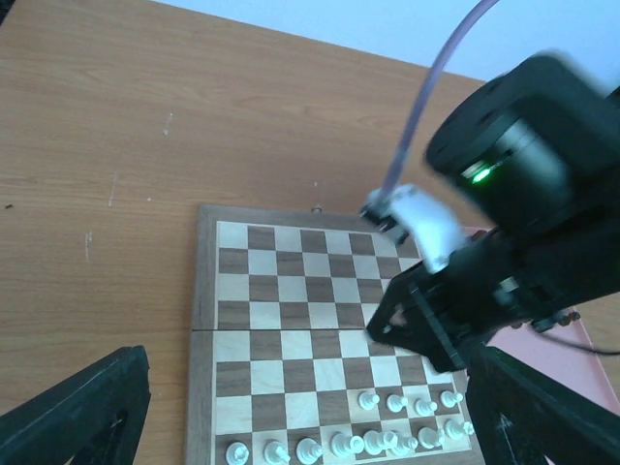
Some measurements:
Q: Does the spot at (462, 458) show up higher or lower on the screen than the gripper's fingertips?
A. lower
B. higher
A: A. lower
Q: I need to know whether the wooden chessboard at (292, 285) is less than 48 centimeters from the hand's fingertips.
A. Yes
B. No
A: A. Yes
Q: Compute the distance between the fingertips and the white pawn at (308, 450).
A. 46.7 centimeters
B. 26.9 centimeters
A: B. 26.9 centimeters
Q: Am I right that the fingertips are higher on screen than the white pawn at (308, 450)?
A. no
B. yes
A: B. yes
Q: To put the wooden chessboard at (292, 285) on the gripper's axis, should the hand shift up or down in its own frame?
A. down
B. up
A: A. down
